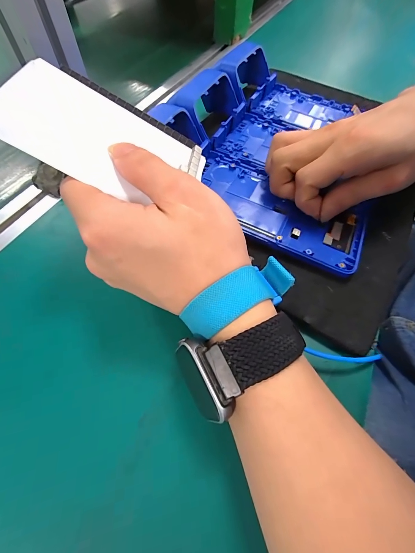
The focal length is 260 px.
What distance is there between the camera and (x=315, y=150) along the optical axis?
19.3 centimetres

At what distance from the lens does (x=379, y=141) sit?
17.1 cm

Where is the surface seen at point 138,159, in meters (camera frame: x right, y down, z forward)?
(-0.038, -0.066, 0.136)

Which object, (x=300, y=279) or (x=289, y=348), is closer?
(x=289, y=348)

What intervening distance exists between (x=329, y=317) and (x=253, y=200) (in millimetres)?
115

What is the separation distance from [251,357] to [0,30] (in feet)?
0.889

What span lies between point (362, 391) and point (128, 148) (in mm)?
214

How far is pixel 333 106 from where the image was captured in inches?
12.24

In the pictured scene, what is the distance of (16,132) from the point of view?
118mm

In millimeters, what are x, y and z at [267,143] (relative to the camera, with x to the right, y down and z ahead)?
(66, -148, 270)

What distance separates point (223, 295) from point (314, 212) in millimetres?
131

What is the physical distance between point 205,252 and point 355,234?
0.160 m

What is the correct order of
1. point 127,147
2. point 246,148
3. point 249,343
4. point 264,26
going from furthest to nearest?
1. point 264,26
2. point 246,148
3. point 127,147
4. point 249,343

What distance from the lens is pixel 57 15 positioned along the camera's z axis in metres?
0.163

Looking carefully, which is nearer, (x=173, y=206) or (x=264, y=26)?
(x=173, y=206)

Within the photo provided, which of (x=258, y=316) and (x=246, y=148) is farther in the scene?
(x=246, y=148)

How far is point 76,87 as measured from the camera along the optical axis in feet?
0.490

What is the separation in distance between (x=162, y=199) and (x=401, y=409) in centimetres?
30.0

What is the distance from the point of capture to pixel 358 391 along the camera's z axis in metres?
0.180

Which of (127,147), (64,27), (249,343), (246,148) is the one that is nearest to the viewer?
(249,343)

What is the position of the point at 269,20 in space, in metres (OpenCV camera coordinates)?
(0.134, -0.553, 0.500)

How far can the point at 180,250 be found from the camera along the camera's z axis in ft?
0.399

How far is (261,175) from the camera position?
0.806 ft
